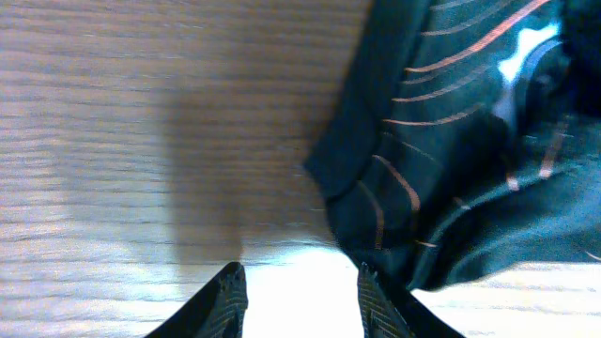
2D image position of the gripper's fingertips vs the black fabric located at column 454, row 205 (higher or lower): lower
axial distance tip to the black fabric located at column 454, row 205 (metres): 0.011
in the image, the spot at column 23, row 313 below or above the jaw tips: below
